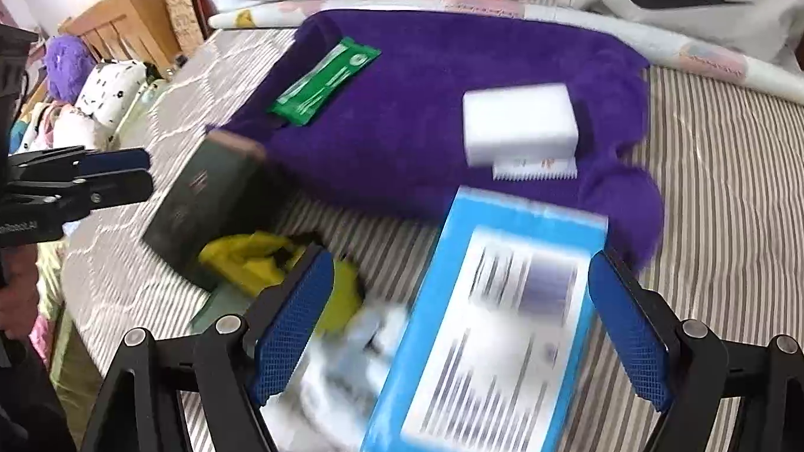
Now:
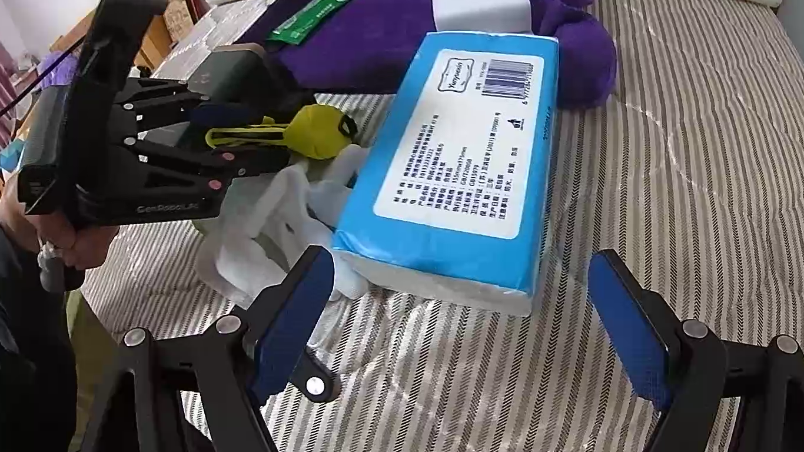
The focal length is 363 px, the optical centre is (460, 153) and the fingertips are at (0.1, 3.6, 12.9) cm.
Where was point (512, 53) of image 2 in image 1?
[555, 242]
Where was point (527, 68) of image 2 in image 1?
[570, 277]
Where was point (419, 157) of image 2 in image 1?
[448, 382]
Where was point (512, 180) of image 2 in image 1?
[538, 416]
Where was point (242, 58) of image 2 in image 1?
[242, 164]
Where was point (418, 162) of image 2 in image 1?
[446, 388]
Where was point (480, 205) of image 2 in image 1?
[504, 442]
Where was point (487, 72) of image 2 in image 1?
[526, 278]
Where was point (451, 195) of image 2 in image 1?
[478, 428]
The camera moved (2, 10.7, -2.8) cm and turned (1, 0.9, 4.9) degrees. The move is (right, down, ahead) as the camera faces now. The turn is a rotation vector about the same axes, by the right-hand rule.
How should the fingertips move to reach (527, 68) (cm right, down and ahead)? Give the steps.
Match in image 1: (570, 277)
Lens distortion: small
Without the rotation = (570, 277) rotated by (-1, -0.9, -4.9) degrees = (575, 274)
Shift in y = 274 - 68 = 206 px
Pixels from centre = 274 - 153 = 121 px
Depth = (focal length * move down - pixels from centre * move ahead) / shift = (363 * 10.7 - 121 * (-2.8)) / 206 = (3884.1 - (-338.8)) / 206 = 4222.9 / 206 = 20.5 cm
Right of the camera ~ 3.9 cm
Down from the camera ~ -5.0 cm
Offset = (right, down, depth) - fingertips = (3.9, -5.0, 20.5) - (0.1, 3.6, 12.9) = (3.8, -8.6, 7.6) cm
Would closing now pinch that exact spot? no
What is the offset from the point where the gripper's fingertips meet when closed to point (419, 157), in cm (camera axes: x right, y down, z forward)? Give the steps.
Match in image 1: (448, 382)
Lens distortion: too large to triangulate
Depth ~ 17.0 cm
Right of the camera = (x - centre x) * depth / focal length = (419 - 460) * 17.0 / 363 = -1.9 cm
Down from the camera = (y - centre y) * depth / focal length = (157 - 153) * 17.0 / 363 = 0.2 cm
Offset = (right, down, depth) - fingertips = (-1.9, 0.2, 17.0) - (0.1, 3.6, 12.9) = (-2.0, -3.4, 4.1) cm
Would closing now pinch that exact spot? no
